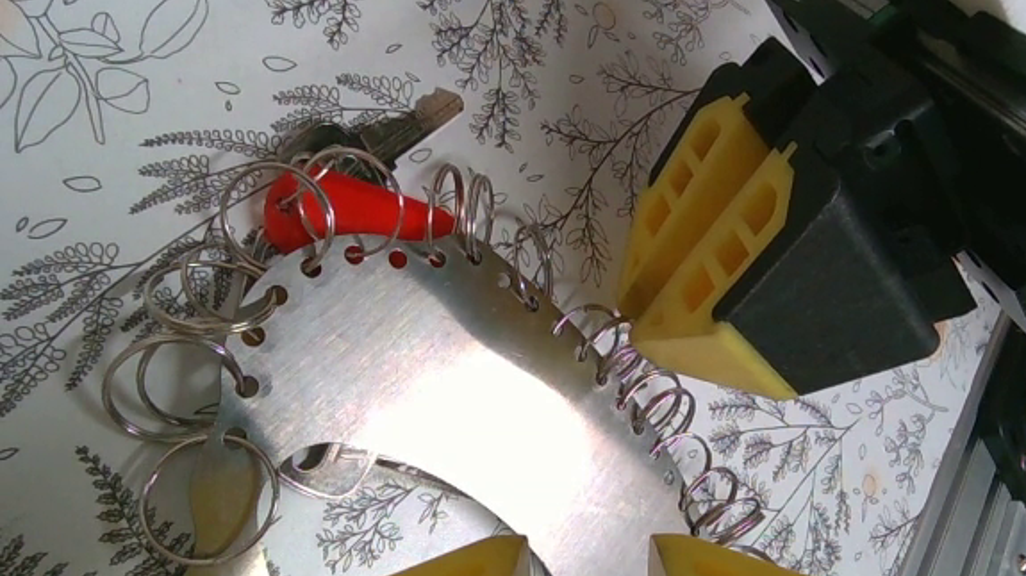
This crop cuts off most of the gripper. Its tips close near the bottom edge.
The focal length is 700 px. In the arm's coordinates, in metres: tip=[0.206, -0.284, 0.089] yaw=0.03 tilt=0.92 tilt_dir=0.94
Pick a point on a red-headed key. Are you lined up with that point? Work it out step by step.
Red-headed key: pixel (366, 211)
Where the gripper would land if lowered vertically: (375, 532)
Gap right in the image ≈ -0.010 m
Gap up in the image ≈ 0.069 m
Image right, in the arm's axes = (cos(yaw), sin(yaw)) = (cos(0.03), sin(0.03)) = (1.000, 0.030)
Image up, in the arm's axes = (-sin(yaw), cos(yaw)) = (-0.030, 1.000)
Move = gap right · image right + gap up · image up = -0.010 · (1.000, 0.030) + 0.069 · (-0.030, 1.000) = (-0.012, 0.069) m
New position = tip + move = (0.206, -0.284) + (-0.012, 0.069) = (0.194, -0.215) m
Length of the move = √((-0.012)² + 0.069²) = 0.070 m
Lined up (within 0.02 m)? 0.070 ≥ 0.02, so no
